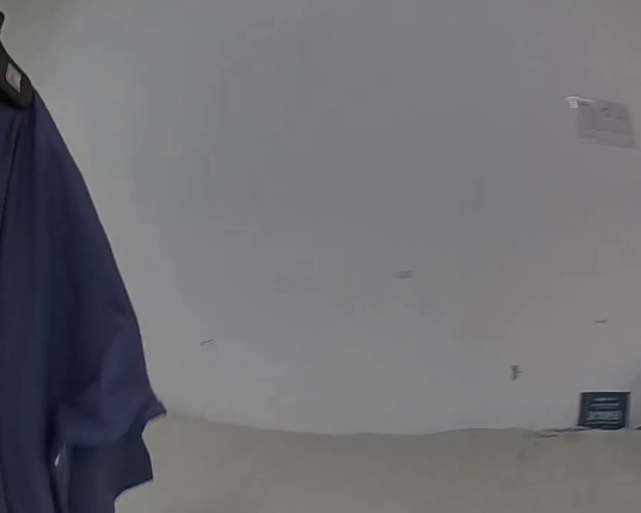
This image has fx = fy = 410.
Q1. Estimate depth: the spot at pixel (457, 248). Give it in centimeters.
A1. 116.3cm

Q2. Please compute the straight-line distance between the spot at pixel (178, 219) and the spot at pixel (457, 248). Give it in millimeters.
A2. 920mm

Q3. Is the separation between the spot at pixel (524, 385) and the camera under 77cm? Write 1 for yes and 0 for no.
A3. 0

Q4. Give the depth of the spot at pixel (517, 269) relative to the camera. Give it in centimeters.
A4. 111.5cm

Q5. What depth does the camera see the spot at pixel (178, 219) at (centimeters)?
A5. 139.0cm

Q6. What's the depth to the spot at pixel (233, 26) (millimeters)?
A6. 1429mm

